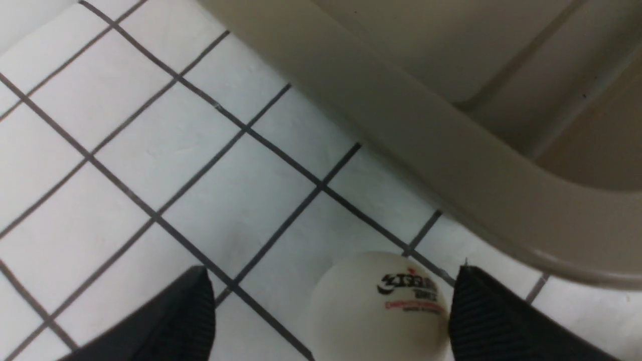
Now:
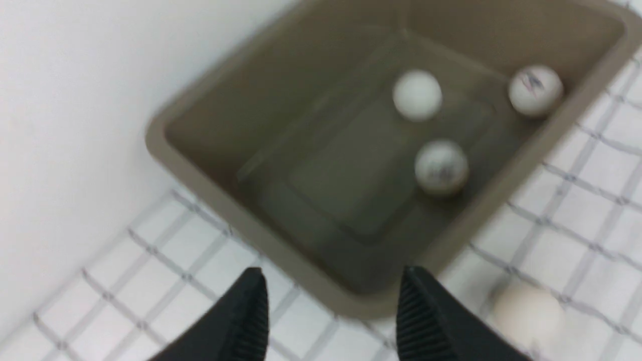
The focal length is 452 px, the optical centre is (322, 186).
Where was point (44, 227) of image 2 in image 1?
out of view
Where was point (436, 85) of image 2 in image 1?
out of view
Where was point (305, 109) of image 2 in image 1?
out of view
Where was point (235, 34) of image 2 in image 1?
out of view
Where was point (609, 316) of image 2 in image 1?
out of view
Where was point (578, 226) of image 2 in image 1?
out of view
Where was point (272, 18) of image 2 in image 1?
out of view
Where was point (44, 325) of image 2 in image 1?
out of view
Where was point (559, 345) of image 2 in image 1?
out of view
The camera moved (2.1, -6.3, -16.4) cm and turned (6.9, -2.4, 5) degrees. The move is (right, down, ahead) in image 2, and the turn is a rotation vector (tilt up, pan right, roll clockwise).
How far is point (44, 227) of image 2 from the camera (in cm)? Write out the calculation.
Match in image 1: out of view, so can't triangulate
Depth by eye ≈ 31.3 cm
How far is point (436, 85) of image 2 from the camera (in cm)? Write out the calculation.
Match in image 1: out of view, so can't triangulate
Depth by eye ≈ 38.7 cm
